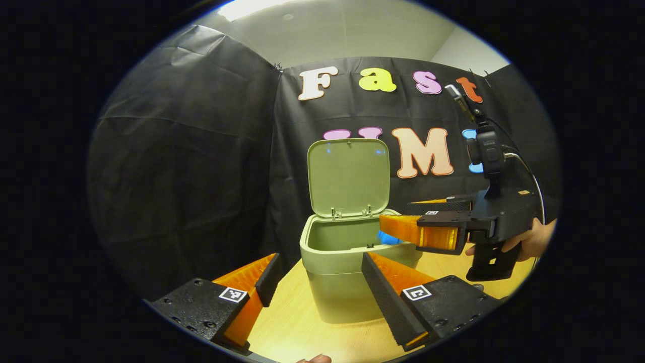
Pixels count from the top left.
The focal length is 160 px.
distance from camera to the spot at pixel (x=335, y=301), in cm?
Maybe 21.8 cm.
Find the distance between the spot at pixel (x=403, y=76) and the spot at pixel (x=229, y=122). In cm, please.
I get 100.7 cm.
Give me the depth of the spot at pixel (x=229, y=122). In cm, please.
54.7 cm from the camera.
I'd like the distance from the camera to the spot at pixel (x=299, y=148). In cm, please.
Roughly 89.6 cm from the viewpoint.
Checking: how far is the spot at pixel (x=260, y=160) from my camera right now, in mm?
Estimated at 810 mm.
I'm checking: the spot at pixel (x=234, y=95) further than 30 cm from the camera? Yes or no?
yes
